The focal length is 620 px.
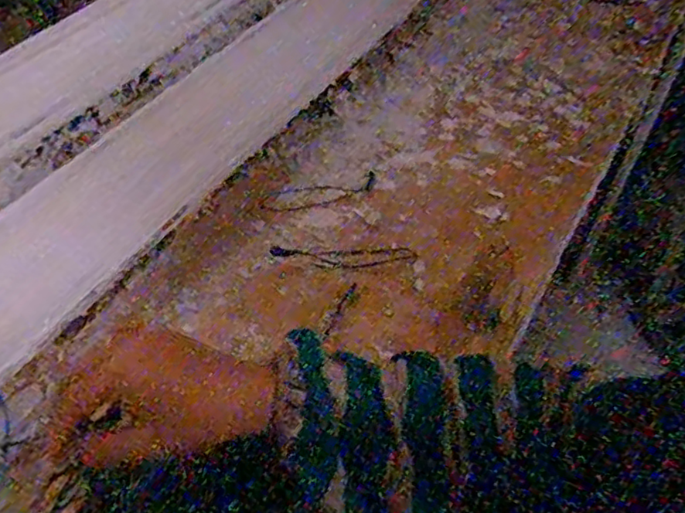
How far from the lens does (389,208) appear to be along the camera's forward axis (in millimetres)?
617

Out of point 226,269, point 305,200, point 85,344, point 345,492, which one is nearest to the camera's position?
point 345,492

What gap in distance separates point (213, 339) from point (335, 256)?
0.441ft

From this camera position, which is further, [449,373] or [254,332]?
[254,332]

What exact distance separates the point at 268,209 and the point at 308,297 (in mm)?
111

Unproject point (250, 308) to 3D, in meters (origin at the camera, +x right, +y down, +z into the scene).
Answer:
(-0.079, 0.045, 0.528)

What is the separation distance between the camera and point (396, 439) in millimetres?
415

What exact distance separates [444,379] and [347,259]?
0.584 ft

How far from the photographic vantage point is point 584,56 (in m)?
0.420

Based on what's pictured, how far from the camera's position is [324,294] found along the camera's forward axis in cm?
54.0

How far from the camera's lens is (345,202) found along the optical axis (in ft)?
2.030

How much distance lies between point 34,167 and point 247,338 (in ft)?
1.001

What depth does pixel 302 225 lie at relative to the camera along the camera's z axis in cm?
59.5

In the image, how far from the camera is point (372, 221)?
0.605 metres

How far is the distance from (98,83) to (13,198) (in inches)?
6.44

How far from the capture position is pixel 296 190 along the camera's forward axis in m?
0.618

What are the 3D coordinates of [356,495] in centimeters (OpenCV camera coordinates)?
(0.9, 15.7, 40.7)

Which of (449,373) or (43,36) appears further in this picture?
(43,36)

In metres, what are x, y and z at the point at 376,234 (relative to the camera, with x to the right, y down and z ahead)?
(0.032, -0.021, 0.592)

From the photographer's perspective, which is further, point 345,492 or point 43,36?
point 43,36

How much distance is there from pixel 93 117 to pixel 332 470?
0.472m

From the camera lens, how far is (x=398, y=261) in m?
0.554

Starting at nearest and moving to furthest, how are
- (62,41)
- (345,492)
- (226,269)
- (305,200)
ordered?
(345,492) < (226,269) < (305,200) < (62,41)
